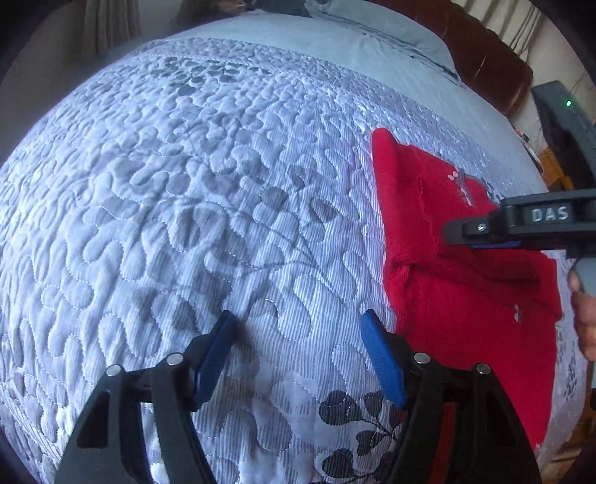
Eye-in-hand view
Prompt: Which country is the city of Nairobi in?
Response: Kenya

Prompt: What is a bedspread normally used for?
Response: It is used to cover a bed.

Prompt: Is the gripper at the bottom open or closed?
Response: It's open

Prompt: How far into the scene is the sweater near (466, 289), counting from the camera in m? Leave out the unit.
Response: 0.168

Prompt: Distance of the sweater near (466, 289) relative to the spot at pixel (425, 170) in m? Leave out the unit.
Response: 0.149

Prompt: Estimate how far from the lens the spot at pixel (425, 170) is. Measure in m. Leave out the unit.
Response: 0.233

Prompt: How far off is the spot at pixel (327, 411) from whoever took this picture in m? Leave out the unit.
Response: 0.103

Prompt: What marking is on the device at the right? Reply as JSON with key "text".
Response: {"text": "DAS"}

